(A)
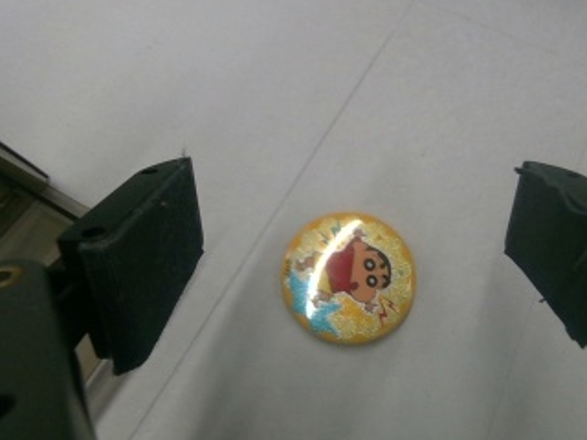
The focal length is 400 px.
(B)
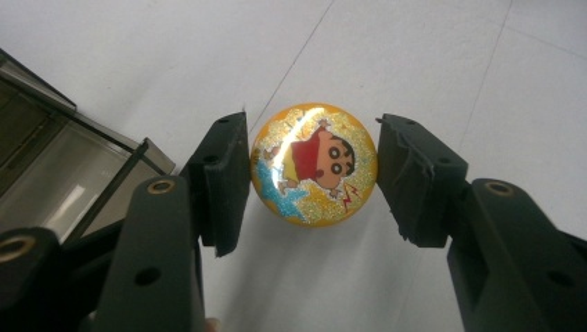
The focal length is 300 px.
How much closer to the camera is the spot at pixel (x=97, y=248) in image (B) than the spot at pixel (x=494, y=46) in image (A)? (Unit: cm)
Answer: 10.1cm
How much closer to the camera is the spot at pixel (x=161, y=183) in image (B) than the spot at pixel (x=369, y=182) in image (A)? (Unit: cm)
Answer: 7.1cm
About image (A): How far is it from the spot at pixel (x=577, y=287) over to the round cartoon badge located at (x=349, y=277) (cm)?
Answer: approx. 6.6cm
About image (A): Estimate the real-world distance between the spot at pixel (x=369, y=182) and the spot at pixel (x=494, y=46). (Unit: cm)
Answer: approx. 9.1cm
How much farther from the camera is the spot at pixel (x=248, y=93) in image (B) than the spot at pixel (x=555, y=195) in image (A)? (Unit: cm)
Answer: 7.2cm
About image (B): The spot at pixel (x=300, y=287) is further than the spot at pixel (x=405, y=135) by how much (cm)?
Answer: approx. 3.0cm
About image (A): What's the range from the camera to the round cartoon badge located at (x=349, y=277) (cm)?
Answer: approx. 12.7cm
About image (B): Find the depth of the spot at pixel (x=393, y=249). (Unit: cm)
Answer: approx. 12.7cm
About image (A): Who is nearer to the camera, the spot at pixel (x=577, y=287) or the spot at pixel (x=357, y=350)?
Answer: the spot at pixel (x=577, y=287)
